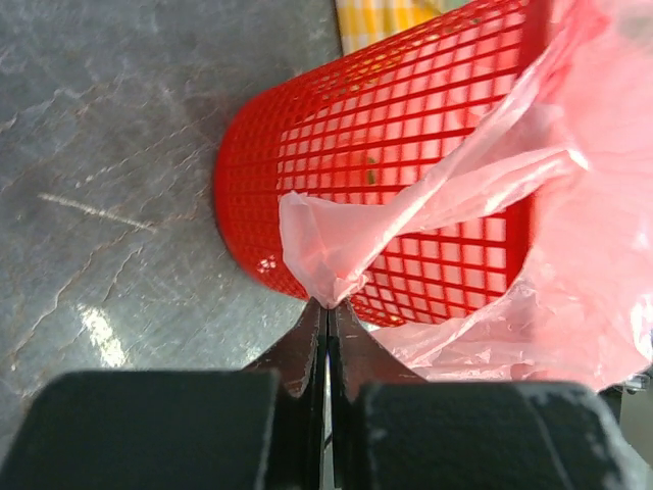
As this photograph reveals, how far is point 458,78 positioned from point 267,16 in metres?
0.22

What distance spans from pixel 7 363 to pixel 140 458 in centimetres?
22.5

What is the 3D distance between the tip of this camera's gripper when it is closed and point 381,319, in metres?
0.09

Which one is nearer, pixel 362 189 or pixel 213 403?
pixel 213 403

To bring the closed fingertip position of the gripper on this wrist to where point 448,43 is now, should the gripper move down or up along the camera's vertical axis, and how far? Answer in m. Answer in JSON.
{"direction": "up", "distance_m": 0.117}

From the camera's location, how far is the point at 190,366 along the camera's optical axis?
0.29 metres

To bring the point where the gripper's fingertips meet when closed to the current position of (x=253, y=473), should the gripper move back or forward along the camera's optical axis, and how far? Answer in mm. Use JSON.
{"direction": "back", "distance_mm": 117}

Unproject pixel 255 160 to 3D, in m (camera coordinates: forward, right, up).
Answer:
(0.261, -0.050, 0.056)

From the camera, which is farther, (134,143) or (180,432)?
(134,143)

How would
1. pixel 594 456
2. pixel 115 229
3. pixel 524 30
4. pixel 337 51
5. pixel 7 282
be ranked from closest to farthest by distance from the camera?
1. pixel 594 456
2. pixel 524 30
3. pixel 7 282
4. pixel 115 229
5. pixel 337 51

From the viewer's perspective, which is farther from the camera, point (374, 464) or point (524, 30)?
point (524, 30)

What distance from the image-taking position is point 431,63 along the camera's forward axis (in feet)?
0.64

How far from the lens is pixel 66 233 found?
214mm

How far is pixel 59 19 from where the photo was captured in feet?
0.68

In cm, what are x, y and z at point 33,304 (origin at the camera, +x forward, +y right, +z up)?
(20.3, -15.4, -3.0)

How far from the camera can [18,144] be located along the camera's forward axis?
0.638 ft

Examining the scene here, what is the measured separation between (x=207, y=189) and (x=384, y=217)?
18.8 cm

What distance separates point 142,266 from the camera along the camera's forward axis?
9.89 inches

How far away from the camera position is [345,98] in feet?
0.74

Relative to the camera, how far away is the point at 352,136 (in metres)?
0.21

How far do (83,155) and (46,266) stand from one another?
0.06 m

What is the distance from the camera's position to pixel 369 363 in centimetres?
8.0

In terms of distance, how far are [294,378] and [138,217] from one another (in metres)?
0.21

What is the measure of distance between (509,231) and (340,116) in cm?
11.1

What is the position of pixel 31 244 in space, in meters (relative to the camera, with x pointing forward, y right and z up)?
(0.201, -0.153, 0.001)

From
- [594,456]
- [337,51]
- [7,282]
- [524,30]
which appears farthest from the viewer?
[337,51]

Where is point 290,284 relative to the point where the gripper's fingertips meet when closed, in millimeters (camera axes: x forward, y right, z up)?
(139, -29, -9)
